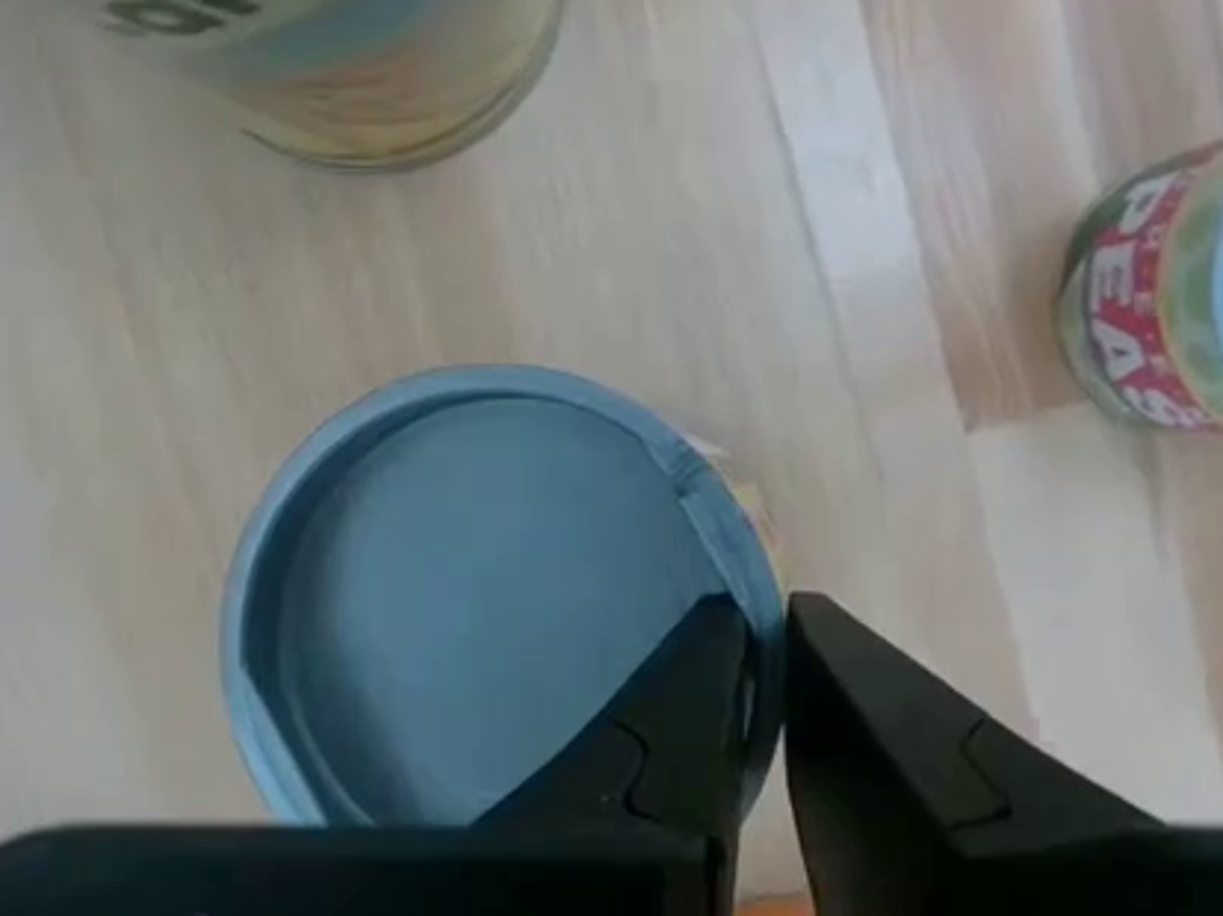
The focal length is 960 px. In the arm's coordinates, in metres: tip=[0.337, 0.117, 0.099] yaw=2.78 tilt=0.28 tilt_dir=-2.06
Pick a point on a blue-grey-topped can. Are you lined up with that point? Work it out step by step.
Blue-grey-topped can: at (488, 589)
Going straight down, the gripper lands at: (767, 640)
Gap right in the image ≈ -0.033 m
Gap up in the image ≈ 0.003 m
Image right, in the arm's axes = (cos(yaw), sin(yaw)) = (cos(2.78), sin(2.78)) = (-0.935, 0.354)
Image up, in the arm's axes = (-sin(yaw), cos(yaw)) = (-0.354, -0.935)
Move = gap right · image right + gap up · image up = -0.033 · (-0.935, 0.354) + 0.003 · (-0.354, -0.935) = (0.030, -0.014) m
Target = tip + move = (0.337, 0.117) + (0.030, -0.014) = (0.367, 0.103) m
Distance to move = √(0.030² + (-0.014)²) = 0.033 m
Lined up (within 0.02 m)? 0.033 ≥ 0.02, so no
